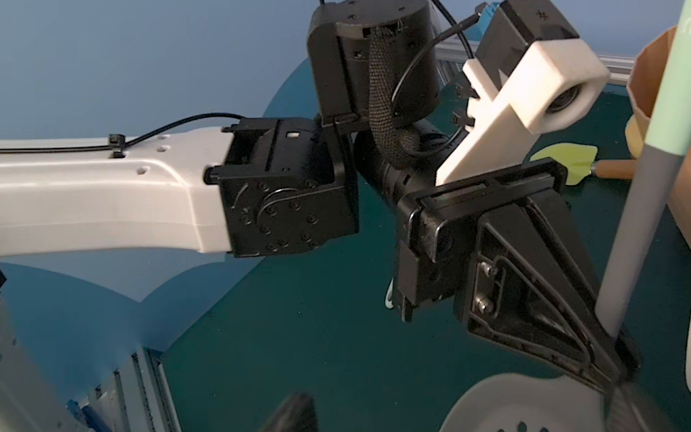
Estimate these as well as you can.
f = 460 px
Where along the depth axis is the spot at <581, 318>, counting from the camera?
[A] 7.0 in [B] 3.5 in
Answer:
[A]
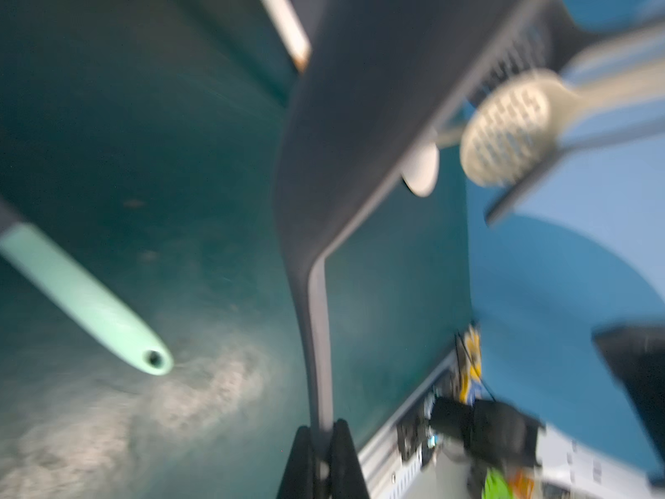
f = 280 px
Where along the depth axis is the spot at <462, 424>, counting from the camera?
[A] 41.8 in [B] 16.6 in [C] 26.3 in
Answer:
[B]
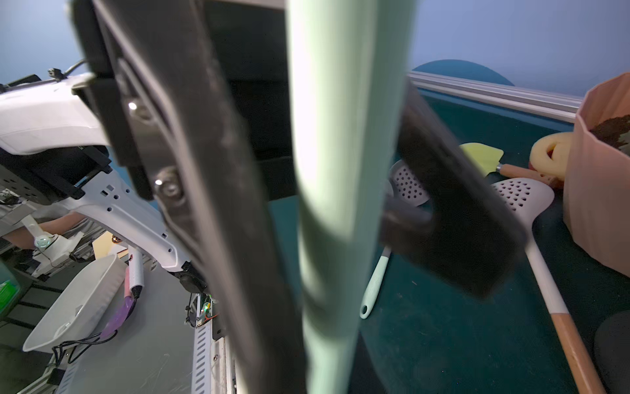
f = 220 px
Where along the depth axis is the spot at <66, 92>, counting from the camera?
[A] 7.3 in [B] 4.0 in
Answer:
[A]
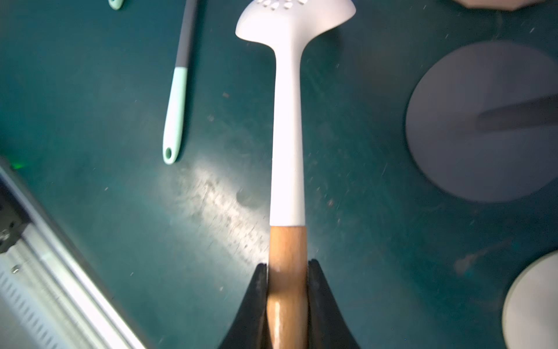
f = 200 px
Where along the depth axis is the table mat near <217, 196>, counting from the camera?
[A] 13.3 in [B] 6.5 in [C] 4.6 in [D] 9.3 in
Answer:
[D]
